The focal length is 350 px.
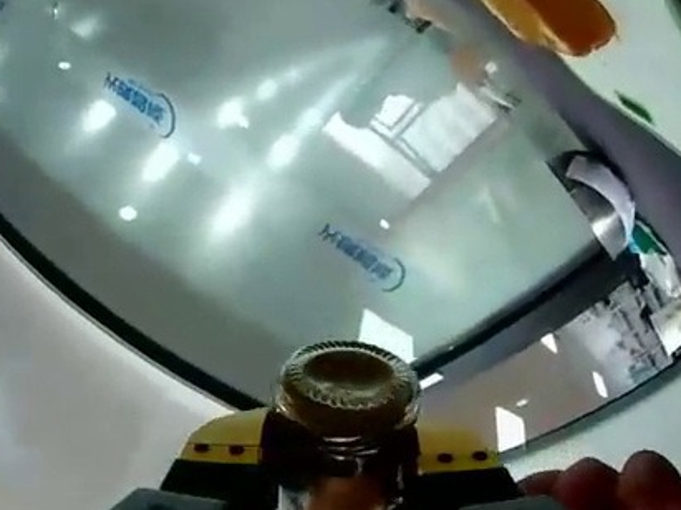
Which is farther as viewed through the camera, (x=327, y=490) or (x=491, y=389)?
(x=491, y=389)

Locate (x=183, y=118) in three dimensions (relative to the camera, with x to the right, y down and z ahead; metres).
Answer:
(-0.354, -0.304, 0.686)

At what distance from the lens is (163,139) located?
72.5 centimetres

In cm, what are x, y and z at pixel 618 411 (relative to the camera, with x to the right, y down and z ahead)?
(123.4, 70.8, 107.5)

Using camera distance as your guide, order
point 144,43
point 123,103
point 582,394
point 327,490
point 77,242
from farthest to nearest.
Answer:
point 582,394
point 77,242
point 123,103
point 144,43
point 327,490

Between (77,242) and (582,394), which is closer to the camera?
(77,242)

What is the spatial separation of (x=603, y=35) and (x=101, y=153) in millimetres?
1043

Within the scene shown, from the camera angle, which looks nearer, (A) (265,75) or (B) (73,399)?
(A) (265,75)

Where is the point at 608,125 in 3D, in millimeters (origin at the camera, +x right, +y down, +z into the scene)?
(284, -136, 272)

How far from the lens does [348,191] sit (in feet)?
2.422

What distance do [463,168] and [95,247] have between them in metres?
1.176

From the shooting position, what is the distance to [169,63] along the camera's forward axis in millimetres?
609

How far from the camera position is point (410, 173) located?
69.0cm

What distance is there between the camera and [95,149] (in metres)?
0.769

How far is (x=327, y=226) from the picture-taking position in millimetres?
802

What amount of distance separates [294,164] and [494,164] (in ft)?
1.368

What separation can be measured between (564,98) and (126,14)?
2.863ft

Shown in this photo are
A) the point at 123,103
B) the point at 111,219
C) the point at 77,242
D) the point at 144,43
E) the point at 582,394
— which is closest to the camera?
the point at 144,43

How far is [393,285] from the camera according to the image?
87.7 centimetres

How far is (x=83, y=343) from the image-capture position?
3.776 ft

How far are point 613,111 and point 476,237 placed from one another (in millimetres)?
542

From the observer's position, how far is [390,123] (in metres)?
0.634

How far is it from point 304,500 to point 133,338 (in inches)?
59.03
